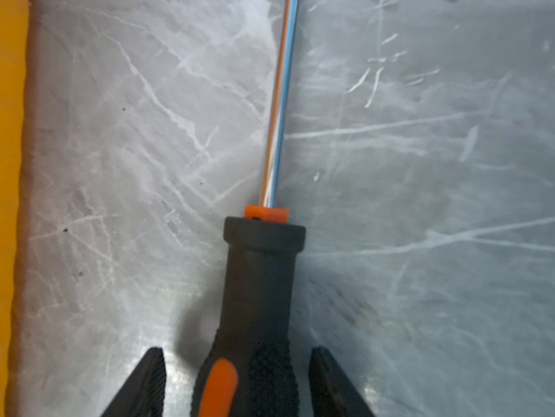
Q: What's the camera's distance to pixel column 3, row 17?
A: 8.4 cm
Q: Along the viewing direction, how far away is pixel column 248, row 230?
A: 8.3 cm
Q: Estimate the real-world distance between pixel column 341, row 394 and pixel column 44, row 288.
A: 10.9 cm
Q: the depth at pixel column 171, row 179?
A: 10.3 cm
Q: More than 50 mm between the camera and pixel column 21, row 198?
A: yes
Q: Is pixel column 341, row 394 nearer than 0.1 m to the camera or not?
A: yes
